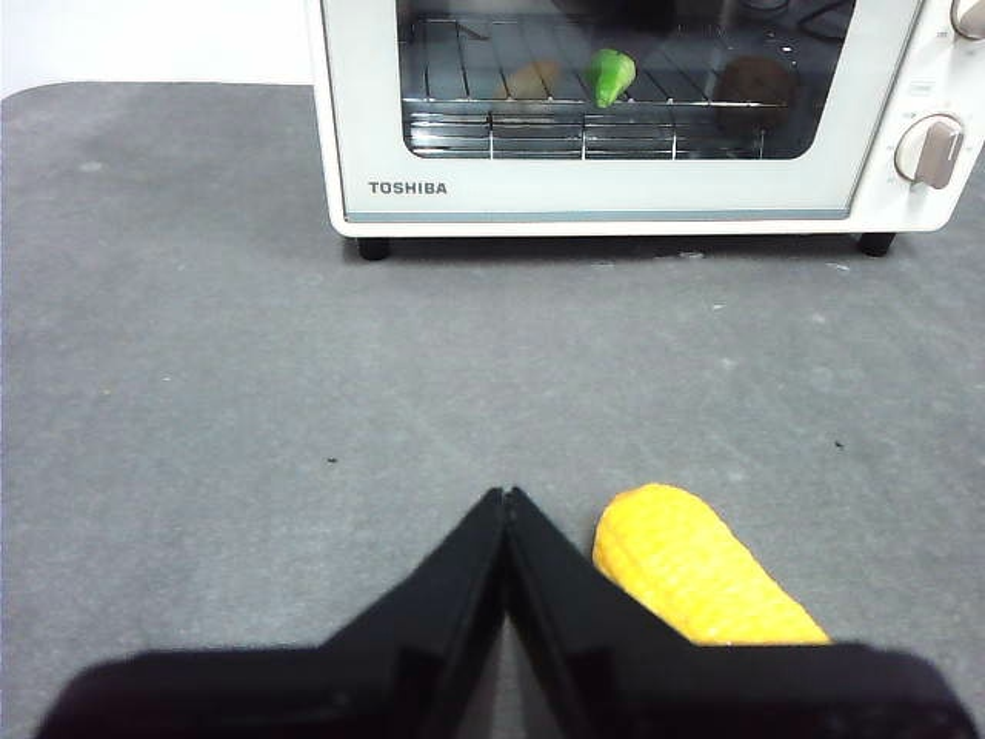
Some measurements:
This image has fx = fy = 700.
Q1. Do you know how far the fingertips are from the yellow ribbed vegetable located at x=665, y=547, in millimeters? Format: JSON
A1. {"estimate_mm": 99}

